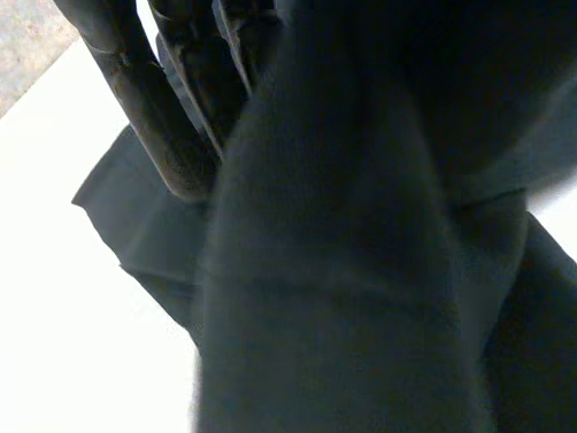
How far does the camera sit from the spot at pixel (x=69, y=159)? A rough figure will do. Say it as you would aloud. forty-eight centimetres
Camera distance of the spot at pixel (x=47, y=102)? A rough figure will do. Say it as you would aloud. fifty-seven centimetres
Which one is closer up, the spot at pixel (x=40, y=136) or the spot at pixel (x=4, y=225)? the spot at pixel (x=4, y=225)
Need depth of the spot at pixel (x=2, y=53) from the camera. A rough figure will do. Say it as you would aloud. sixty centimetres
Does the spot at pixel (x=74, y=124) lie beyond 74 centimetres of the camera? no
Could you check if the spot at pixel (x=24, y=206) is closer to the camera than 100 centimetres? yes
Estimate the real-world distance between the spot at pixel (x=2, y=53) and the spot at pixel (x=4, y=225). A rough figure will do. Say it as you would aloud. twenty-eight centimetres
